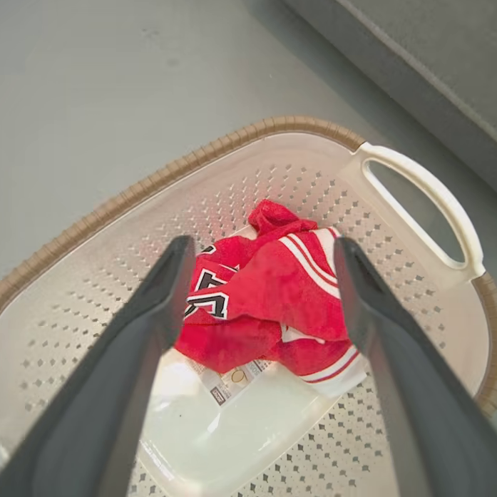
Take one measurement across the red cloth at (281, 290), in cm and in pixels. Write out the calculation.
True span ≈ 12.7 cm
Opposite edges: (265, 358), (299, 219)
Span in the image = √((299 − 265)² + (358 − 219)²) = 143 px
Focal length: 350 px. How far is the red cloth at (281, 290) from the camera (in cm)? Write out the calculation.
Depth = focal length × true span ÷ span in the image = 350 × 12.7 ÷ 143 = 31.1 cm
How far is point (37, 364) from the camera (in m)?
0.217
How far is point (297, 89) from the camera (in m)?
0.460
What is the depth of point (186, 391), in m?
0.322
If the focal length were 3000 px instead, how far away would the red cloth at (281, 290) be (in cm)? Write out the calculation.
Depth = focal length × true span ÷ span in the image = 3000 × 12.7 ÷ 143 = 266.4 cm
